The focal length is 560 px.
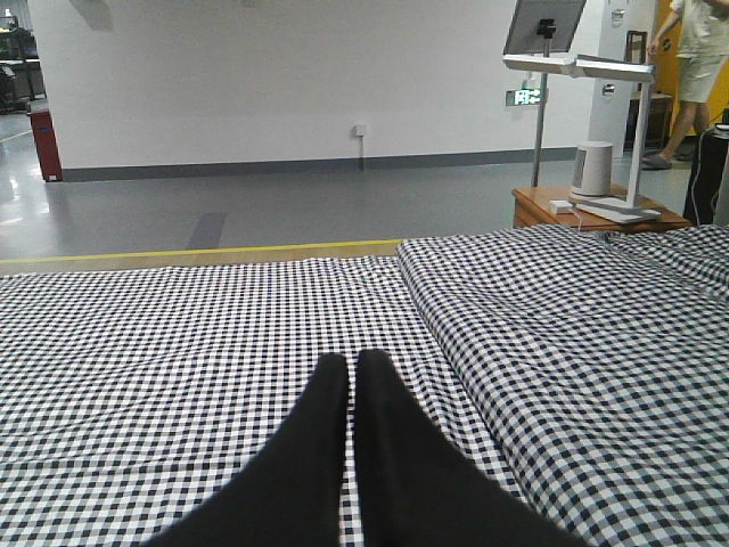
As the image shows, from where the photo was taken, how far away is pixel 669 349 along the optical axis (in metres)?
0.856

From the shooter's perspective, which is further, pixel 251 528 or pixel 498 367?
pixel 498 367

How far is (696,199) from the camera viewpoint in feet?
7.112

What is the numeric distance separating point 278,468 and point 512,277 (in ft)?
3.797

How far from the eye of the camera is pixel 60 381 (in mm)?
978

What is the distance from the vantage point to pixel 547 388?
0.798 meters

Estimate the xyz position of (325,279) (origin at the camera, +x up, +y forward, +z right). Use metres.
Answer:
(-0.071, 1.328, -0.062)

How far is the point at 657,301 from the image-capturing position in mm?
1003

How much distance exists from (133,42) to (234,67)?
0.734 metres

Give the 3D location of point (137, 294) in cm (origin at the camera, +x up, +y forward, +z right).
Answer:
(-10.1, 128.8, -48.6)

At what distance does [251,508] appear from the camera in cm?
6.6

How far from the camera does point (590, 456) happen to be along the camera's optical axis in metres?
0.652

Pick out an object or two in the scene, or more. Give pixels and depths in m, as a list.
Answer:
- gingham bed (171, 343): 1.081 m

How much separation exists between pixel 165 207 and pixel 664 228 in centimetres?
304.3

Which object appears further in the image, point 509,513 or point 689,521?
point 689,521

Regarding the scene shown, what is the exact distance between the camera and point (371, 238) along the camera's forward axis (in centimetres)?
314.0

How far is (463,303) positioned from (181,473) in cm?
57.8

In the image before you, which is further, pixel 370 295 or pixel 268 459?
pixel 370 295
